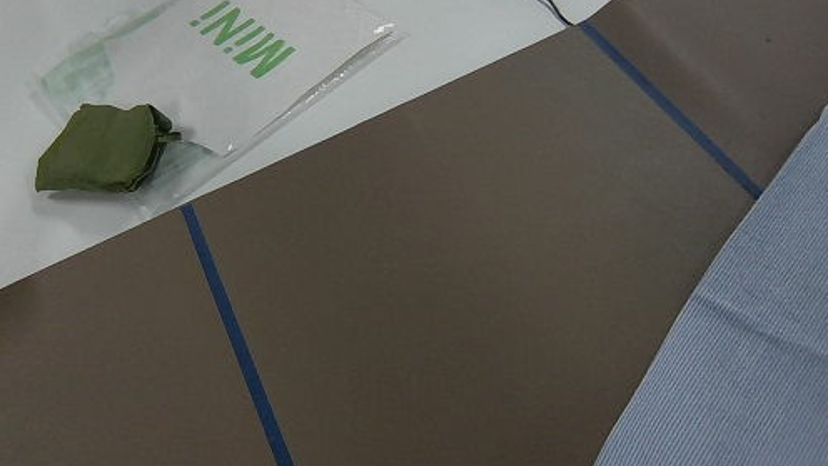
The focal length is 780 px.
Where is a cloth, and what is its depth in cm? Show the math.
Position in the image: (107, 151)
Endpoints: (51, 146), (163, 149)
Size in pixels = sqrt((163 - 51)^2 + (149 - 146)^2) = 112 px
Physical size: about 11.7 cm
Distance = focal length * physical size / size in pixels = 780 * 11.7 / 112 = 81.5 cm
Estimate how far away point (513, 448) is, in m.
0.508
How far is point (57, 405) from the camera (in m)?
0.571
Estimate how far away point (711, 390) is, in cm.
51.3
